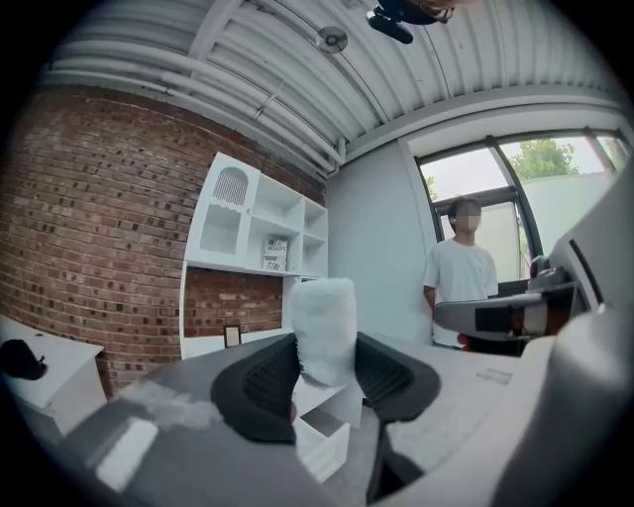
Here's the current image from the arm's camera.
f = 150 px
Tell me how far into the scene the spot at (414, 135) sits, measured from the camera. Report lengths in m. Approximately 1.118 metres
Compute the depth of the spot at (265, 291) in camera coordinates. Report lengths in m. Approximately 1.133 metres
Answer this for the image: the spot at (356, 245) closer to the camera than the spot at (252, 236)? No
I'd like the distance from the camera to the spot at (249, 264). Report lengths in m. Approximately 0.993 metres
